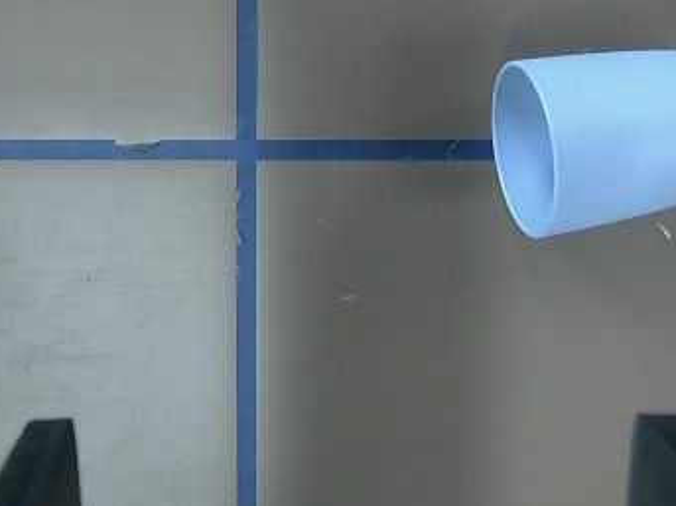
forward reach from the jaw tips to the cup at pixel (x=635, y=142): 23 cm.
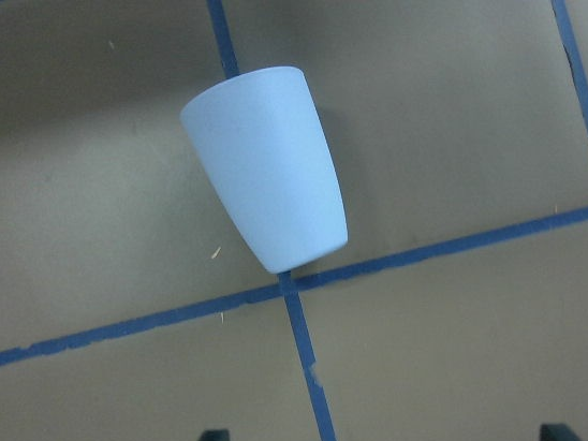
forward reach from the jaw tips to the cup at pixel (x=268, y=166): 12 cm.
